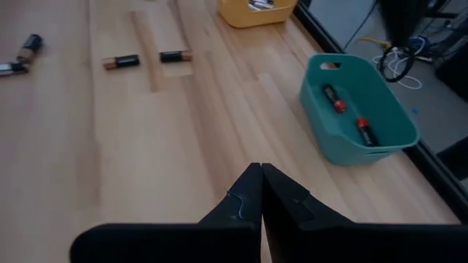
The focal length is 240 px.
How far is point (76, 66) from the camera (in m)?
0.327
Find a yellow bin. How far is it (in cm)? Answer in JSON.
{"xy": [241, 17], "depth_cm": 41.9}
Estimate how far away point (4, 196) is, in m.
0.222
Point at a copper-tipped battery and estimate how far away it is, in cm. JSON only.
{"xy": [124, 61], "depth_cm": 33.1}
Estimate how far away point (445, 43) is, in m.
2.099
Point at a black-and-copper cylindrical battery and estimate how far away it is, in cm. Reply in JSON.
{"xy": [33, 44], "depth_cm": 32.1}
